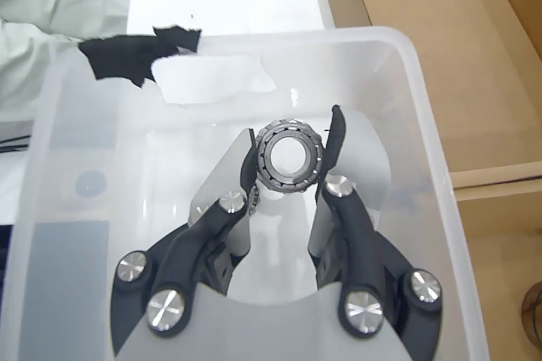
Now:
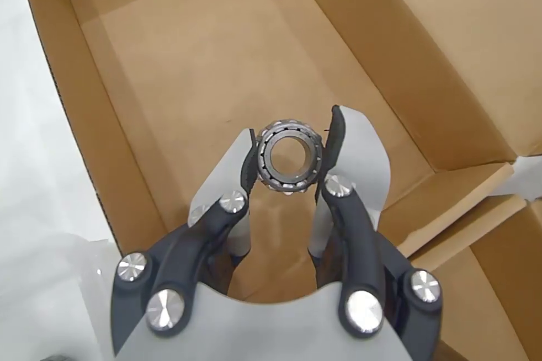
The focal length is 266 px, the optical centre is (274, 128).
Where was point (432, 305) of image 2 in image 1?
on the gripper
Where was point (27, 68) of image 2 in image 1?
out of view
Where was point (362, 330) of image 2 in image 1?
on the gripper
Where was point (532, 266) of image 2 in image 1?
out of view
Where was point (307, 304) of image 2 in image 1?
on the gripper
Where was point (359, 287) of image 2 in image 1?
on the gripper
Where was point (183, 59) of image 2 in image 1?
[394, 4]
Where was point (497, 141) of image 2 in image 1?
out of view
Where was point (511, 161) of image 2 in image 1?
out of view
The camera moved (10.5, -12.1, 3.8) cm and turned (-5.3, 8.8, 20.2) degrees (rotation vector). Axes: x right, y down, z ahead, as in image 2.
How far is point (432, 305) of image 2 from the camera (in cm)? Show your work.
In image 1: it moves with the camera, so can't triangulate
Estimated depth ≈ 6.3 cm
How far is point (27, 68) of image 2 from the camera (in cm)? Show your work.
In image 1: out of view, so can't triangulate
Estimated depth ≈ 22.4 cm
